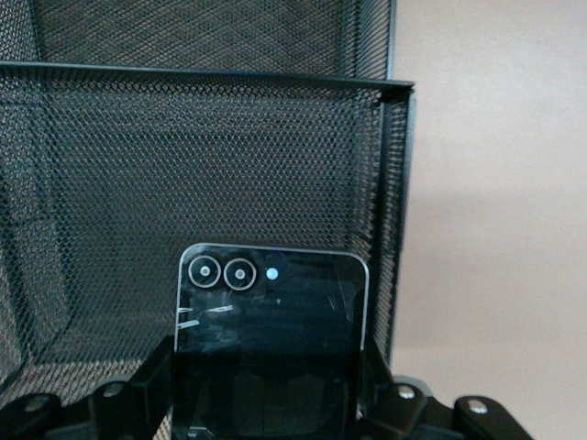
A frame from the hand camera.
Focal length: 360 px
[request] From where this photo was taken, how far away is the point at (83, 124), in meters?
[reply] 0.285 m.
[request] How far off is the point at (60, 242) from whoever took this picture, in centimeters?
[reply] 29.9 cm.
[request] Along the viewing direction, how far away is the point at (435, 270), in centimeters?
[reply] 35.2 cm.
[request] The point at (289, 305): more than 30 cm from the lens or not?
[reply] Nope.
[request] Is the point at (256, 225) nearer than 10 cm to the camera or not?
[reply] Nope.
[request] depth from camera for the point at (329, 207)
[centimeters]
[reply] 32.0 cm.
